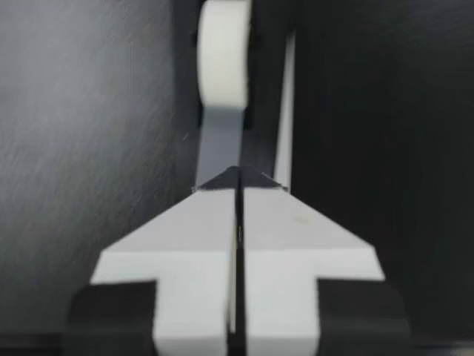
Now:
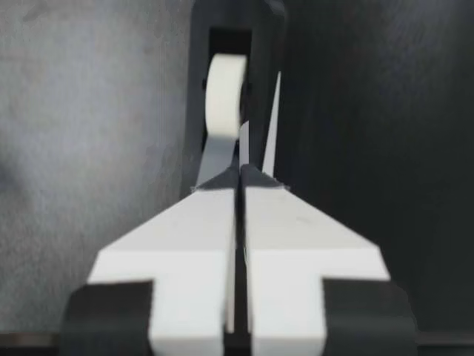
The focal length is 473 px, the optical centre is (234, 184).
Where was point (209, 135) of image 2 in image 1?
[207, 105]
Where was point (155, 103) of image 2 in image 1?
[131, 60]
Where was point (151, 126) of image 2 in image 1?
[128, 90]
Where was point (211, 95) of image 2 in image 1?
[206, 55]
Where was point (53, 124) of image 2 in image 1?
[3, 93]
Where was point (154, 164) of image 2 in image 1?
[135, 138]
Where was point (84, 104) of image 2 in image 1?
[40, 64]
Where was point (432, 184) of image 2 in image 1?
out of view
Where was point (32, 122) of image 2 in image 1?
out of view
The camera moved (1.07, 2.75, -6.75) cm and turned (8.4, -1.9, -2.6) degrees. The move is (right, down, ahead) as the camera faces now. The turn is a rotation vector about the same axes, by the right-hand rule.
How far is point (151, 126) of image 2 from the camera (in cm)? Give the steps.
Match in image 1: (128, 90)
Lens distortion: small
With the camera's turn undone = (128, 90) rotated by (-8.4, 1.9, 2.6) degrees = (149, 157)
Shift in y = 157 - 126 = 31 px
Pixels from centre = 157 - 184 = -27 px
Depth = (focal length * move down - pixels from centre * move ahead) / shift = (473 * 2.75 - (-27) * (-6.75)) / 31 = (1300.75 - 182.25) / 31 = 1118.5 / 31 = 36.1 cm
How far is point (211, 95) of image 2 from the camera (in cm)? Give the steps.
Match in image 1: (206, 55)
Lens distortion: small
With the camera's turn undone = (206, 55) rotated by (-8.4, 1.9, 2.6) degrees = (226, 126)
Shift in y = 126 - 95 = 31 px
Pixels from centre = 126 - 184 = -58 px
Depth = (focal length * move down - pixels from centre * move ahead) / shift = (473 * 2.75 - (-58) * (-6.75)) / 31 = (1300.75 - 391.5) / 31 = 909.25 / 31 = 29.3 cm
